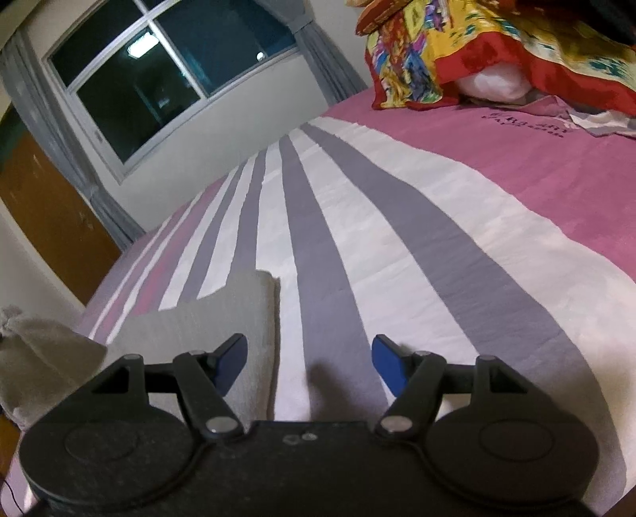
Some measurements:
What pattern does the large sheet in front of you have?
Wide stripes
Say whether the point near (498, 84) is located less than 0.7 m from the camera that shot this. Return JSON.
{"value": true}
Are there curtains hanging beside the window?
Yes, there are
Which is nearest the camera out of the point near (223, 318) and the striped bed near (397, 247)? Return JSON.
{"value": "striped bed"}
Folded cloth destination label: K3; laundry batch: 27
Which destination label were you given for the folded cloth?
The folded cloth's destination label is K3.
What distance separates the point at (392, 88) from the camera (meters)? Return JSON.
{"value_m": 0.66}
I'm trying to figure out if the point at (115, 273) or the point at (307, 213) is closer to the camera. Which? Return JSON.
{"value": "point at (307, 213)"}
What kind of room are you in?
A bedroom
